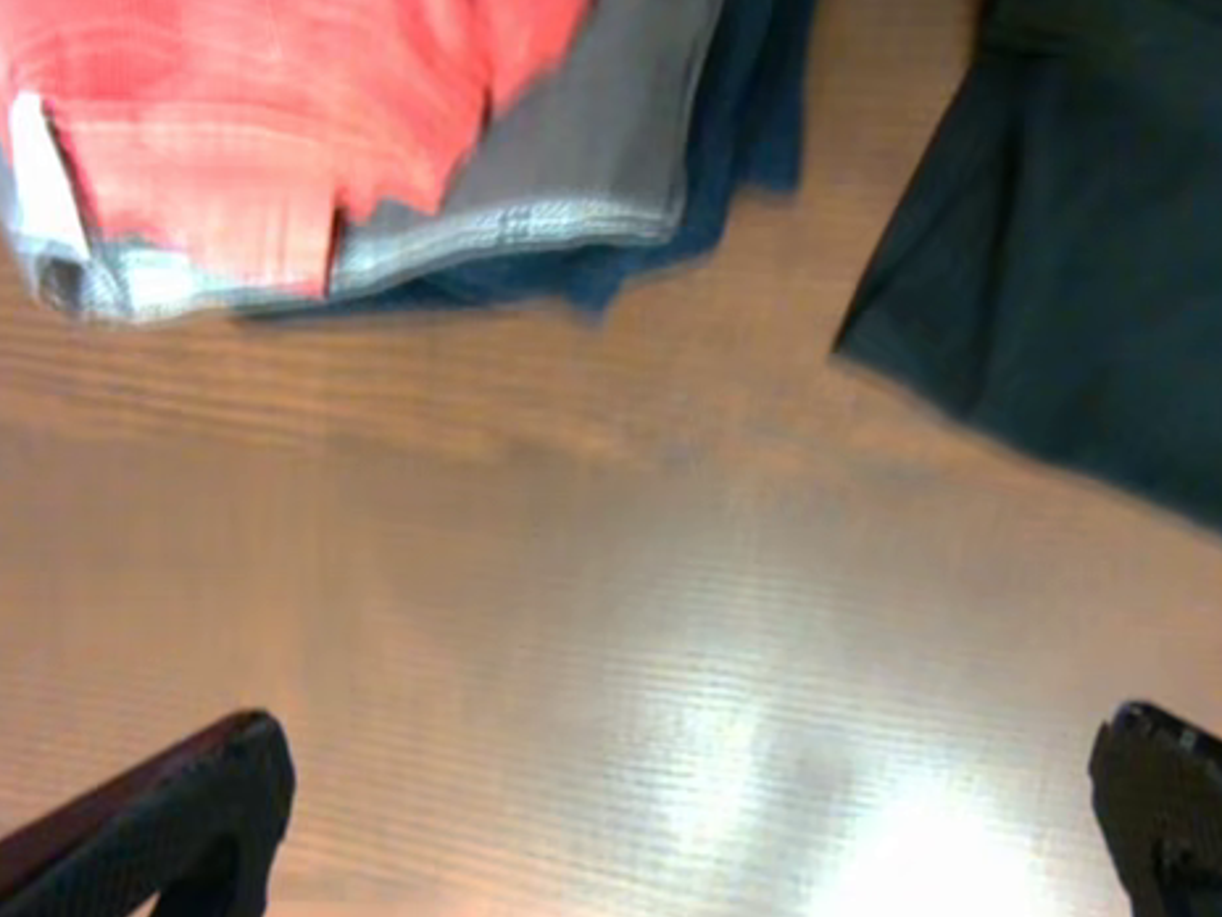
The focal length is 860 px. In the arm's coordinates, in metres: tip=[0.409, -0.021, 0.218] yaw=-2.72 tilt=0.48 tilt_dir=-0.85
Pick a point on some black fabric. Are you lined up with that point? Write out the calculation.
Black fabric: at (1194, 288)
Spot straight below the gripper: (783, 541)
Error right in the picture ~ 0.138 m
Error up in the picture ~ 0.089 m
Picture right, in the arm's axes = (cos(yaw), sin(yaw)) = (cos(-2.72), sin(-2.72)) = (-0.912, -0.409)
Picture up, in the arm's axes = (-sin(yaw), cos(yaw)) = (0.409, -0.912)
Move = error right * picture right + error up * picture up = 0.138 * (-0.912, -0.409) + 0.089 * (0.409, -0.912) = (-0.089, -0.138) m
Goal = tip + move = (0.409, -0.021) + (-0.089, -0.138) = (0.320, -0.159) m
Distance to move = sqrt((-0.089)**2 + (-0.138)**2) = 0.164 m
Lined up (within 0.02 m)? 0.164 >= 0.02, so no
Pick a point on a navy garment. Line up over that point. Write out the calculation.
Navy garment: at (749, 109)
Spot straight below the gripper: (783, 541)
Error right in the picture ~ -0.010 m
Error up in the picture ~ 0.143 m
Picture right, in the arm's axes = (cos(yaw), sin(yaw)) = (cos(-2.72), sin(-2.72)) = (-0.912, -0.409)
Picture up, in the arm's axes = (-sin(yaw), cos(yaw)) = (0.409, -0.912)
Move = error right * picture right + error up * picture up = -0.010 * (-0.912, -0.409) + 0.143 * (0.409, -0.912) = (0.068, -0.126) m
Goal = tip + move = (0.409, -0.021) + (0.068, -0.126) = (0.477, -0.147) m
Distance to move = sqrt(0.068**2 + (-0.126)**2) = 0.143 m
Lined up before moving (within 0.02 m)? 0.143 >= 0.02, so no
